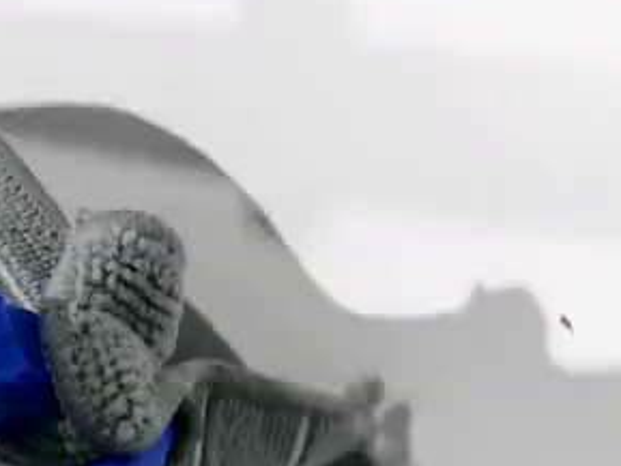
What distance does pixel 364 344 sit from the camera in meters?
0.207

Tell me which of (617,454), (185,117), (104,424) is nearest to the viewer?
(104,424)

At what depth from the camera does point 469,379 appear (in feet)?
0.649

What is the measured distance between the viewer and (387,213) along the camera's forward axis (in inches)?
7.95

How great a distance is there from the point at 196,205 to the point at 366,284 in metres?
0.045

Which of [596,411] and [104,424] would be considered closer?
[104,424]

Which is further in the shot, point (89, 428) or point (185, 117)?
point (185, 117)

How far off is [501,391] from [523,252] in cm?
2.9

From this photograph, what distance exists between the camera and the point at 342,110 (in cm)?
20.4

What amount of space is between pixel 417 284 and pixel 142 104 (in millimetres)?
79

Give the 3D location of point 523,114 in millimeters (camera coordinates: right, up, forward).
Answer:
(39, 22, 187)

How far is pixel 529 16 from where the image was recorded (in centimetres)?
18.4

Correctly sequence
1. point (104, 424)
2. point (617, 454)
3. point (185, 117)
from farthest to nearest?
point (185, 117) > point (617, 454) > point (104, 424)

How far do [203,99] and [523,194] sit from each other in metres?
0.075

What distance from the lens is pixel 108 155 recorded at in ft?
0.771

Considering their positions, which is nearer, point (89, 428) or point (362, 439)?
point (89, 428)

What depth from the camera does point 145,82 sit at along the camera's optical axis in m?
0.228

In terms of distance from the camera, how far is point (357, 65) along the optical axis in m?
0.201

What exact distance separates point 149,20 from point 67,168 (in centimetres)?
4.3

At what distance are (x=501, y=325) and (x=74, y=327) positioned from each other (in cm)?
10.3

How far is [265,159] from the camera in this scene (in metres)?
0.214

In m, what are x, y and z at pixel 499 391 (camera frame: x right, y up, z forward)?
(0.038, -0.032, 0.196)

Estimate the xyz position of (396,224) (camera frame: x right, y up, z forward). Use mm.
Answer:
(18, 2, 201)
